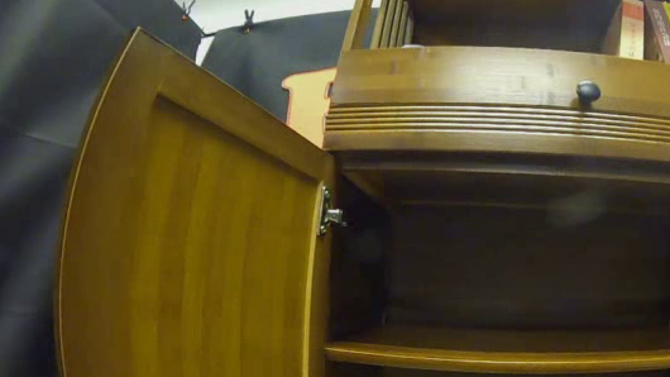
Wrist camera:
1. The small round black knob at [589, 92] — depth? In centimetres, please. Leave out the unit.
35.8
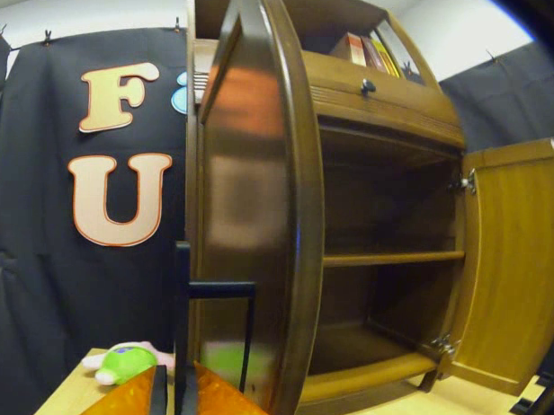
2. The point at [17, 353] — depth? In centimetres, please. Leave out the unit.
49.6
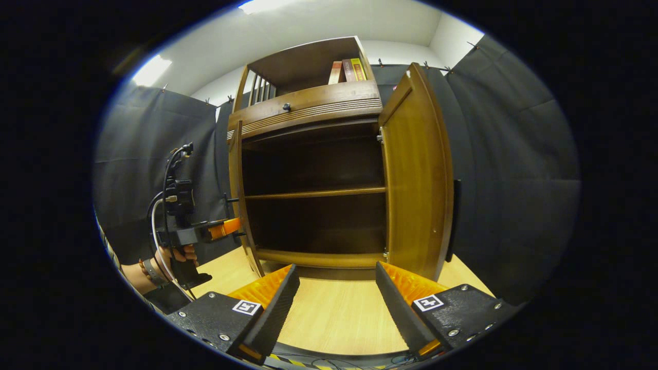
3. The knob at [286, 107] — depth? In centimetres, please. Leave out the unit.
46.2
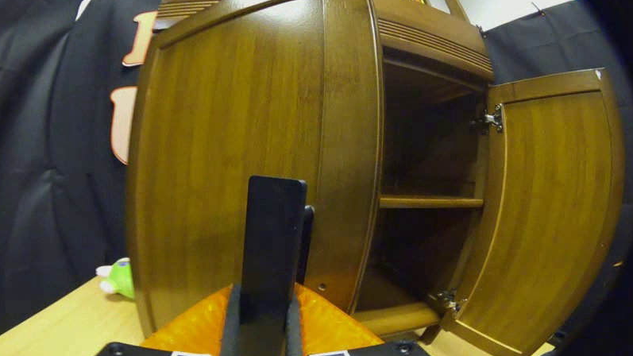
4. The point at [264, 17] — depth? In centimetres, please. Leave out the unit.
17.7
